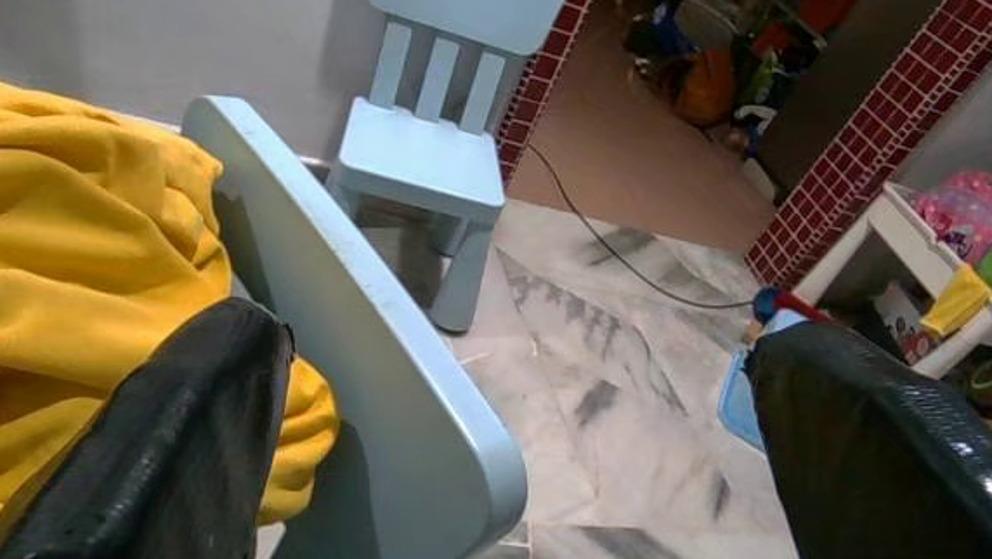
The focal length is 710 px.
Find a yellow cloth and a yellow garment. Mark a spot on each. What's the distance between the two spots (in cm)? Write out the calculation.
Yellow cloth: at (68, 247), depth ≈ 30.5 cm
Yellow garment: at (965, 294), depth ≈ 139.6 cm
Gap across the image ≈ 116.2 cm
Depth gap = 139.6 - 30.5 = 109.1 cm
Total distance = sqrt(gap across the image^2 + depth gap^2) = sqrt(116.2^2 + 109.1^2) = 159.4 cm
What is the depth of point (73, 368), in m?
0.26
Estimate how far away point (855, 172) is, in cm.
164.1
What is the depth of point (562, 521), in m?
1.11
